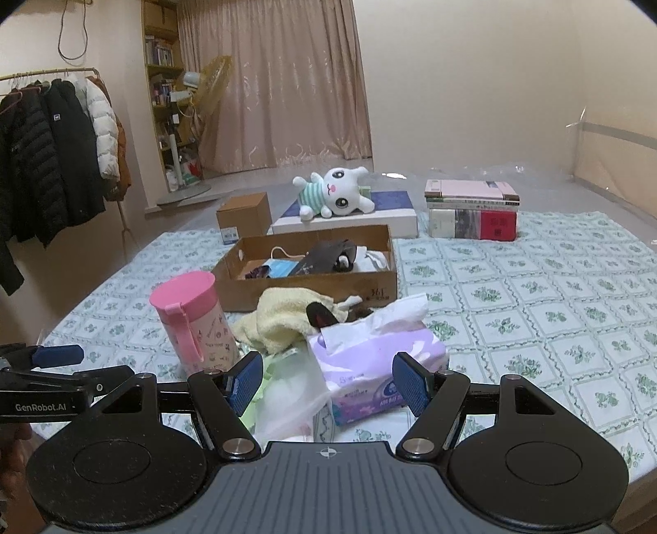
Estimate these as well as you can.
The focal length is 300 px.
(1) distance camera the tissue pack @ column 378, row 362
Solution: The depth of the tissue pack @ column 378, row 362 is 0.293 m.
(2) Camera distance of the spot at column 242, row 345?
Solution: The distance from the camera to the spot at column 242, row 345 is 0.443 m.
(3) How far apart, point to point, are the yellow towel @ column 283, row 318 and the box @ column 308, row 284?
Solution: The yellow towel @ column 283, row 318 and the box @ column 308, row 284 are 0.093 m apart.
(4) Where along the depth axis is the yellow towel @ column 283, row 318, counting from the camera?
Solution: Measured from the camera, the yellow towel @ column 283, row 318 is 0.401 m away.
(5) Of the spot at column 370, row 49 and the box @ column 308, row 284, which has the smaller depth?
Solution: Checking the spot at column 370, row 49 against the box @ column 308, row 284, the one with less depth is the box @ column 308, row 284.
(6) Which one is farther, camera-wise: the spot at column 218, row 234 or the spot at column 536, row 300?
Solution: Between the spot at column 218, row 234 and the spot at column 536, row 300, the greater distance from the camera belongs to the spot at column 218, row 234.
